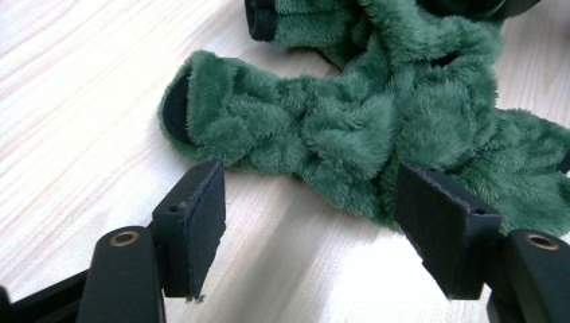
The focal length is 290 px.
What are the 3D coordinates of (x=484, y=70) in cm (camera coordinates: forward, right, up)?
(12.9, 9.0, 4.0)

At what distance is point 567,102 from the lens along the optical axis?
20.5 cm

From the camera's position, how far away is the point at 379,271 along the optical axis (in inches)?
5.66

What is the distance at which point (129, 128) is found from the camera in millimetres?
156

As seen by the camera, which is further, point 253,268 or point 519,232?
point 253,268

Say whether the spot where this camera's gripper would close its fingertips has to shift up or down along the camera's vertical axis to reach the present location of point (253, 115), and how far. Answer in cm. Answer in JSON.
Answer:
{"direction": "up", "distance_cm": 2.8}

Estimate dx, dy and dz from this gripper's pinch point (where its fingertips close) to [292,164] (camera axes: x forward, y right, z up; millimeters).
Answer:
(29, -6, 5)

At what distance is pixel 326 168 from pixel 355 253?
0.05 meters

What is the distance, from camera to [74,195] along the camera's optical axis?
139 millimetres

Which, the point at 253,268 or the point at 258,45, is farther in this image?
the point at 258,45

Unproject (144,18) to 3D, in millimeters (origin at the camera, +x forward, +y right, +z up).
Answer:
(188, -90, 93)

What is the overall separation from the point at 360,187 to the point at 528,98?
0.523 feet

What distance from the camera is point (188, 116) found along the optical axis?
0.14 meters

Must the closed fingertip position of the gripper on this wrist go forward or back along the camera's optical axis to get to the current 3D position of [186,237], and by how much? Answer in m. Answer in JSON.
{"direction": "back", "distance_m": 0.043}

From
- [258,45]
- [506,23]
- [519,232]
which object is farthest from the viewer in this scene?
[506,23]

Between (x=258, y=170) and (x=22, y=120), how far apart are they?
12.7 cm

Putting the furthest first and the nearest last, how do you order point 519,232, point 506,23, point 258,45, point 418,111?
1. point 506,23
2. point 258,45
3. point 418,111
4. point 519,232

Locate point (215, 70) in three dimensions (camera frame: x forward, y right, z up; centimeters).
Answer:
(13.3, -3.1, 4.1)

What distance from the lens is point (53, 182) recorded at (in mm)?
141

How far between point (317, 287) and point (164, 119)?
0.355 feet

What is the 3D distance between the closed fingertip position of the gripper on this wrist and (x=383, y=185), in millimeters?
44

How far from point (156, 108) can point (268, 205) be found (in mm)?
83

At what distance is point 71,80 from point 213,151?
0.10m

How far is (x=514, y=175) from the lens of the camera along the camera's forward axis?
5.24 inches

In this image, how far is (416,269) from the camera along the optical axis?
0.15 m

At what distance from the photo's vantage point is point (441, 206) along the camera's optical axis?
76 millimetres

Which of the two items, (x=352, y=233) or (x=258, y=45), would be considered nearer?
(x=352, y=233)
